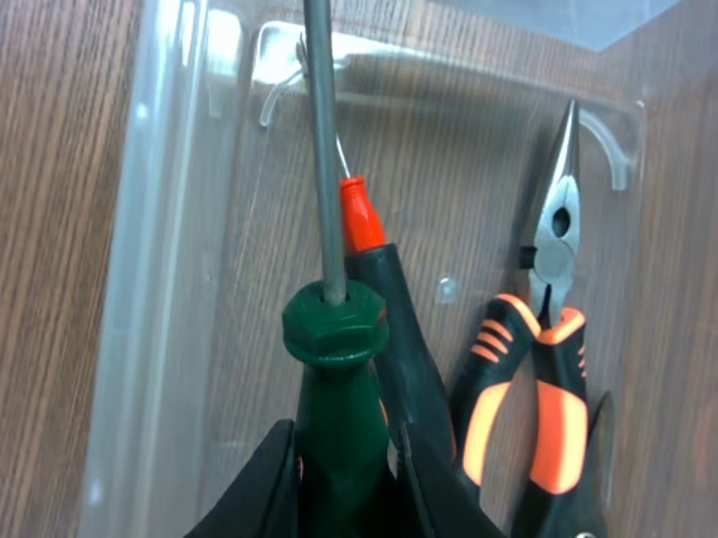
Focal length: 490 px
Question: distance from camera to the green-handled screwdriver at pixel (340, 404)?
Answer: 79 mm.

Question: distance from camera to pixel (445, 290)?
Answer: 181 mm.

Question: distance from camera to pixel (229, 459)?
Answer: 161 mm.

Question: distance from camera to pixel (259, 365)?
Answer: 163 mm.

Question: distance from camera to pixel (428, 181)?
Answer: 178 mm.

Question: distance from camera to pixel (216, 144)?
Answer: 158 mm.

